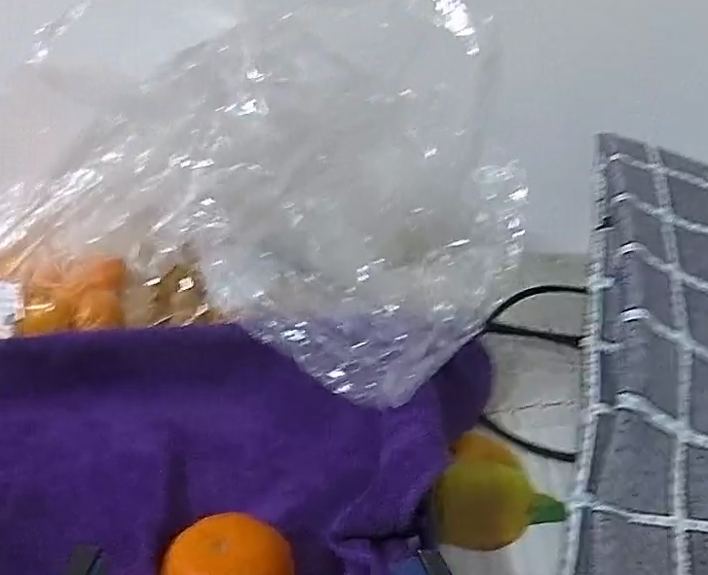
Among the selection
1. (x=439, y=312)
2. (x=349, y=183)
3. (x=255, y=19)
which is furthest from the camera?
(x=349, y=183)

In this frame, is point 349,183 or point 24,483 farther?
point 349,183

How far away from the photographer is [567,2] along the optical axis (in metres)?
0.373

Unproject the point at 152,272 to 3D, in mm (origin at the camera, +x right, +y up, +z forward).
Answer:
(-121, 11, 349)

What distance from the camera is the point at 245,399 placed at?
0.884ft

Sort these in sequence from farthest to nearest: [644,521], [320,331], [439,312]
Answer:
[320,331]
[439,312]
[644,521]

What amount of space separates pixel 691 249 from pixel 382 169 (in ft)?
0.534

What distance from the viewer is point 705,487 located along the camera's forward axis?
18.9 centimetres

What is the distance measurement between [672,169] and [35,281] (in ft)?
1.323

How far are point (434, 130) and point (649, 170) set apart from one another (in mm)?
157

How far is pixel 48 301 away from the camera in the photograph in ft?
1.119

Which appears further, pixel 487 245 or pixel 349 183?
pixel 349 183

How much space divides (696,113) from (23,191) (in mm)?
510

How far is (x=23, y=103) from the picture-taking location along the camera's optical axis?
1.287 feet

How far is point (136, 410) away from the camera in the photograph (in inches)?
10.69

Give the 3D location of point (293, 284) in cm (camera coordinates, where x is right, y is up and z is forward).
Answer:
(-2.9, 0.1, 28.9)

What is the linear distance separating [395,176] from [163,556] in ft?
0.611

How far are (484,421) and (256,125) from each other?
196 millimetres

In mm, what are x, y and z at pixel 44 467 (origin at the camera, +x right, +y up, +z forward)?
(-139, -78, 235)

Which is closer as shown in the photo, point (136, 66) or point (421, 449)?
point (421, 449)

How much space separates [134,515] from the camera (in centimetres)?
20.7

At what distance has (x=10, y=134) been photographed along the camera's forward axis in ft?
1.301

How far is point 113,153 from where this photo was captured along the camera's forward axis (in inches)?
15.14
